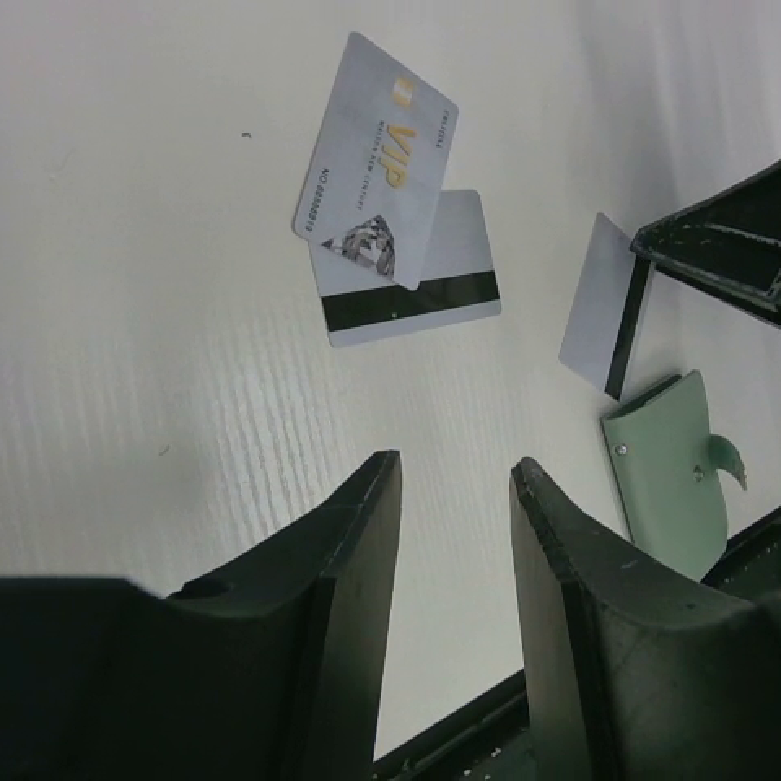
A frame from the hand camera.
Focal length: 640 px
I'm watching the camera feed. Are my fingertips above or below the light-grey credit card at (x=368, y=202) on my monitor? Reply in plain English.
The fingertips appear below the light-grey credit card at (x=368, y=202) in the photo.
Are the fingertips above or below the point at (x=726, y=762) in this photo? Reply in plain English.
In the photo, the fingertips are above the point at (x=726, y=762).
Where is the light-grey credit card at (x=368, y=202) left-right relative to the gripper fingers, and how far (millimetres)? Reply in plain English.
The off-center distance of the light-grey credit card at (x=368, y=202) from the gripper centerline is 32 millimetres left.
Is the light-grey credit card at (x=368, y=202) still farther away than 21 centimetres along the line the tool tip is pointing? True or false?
false
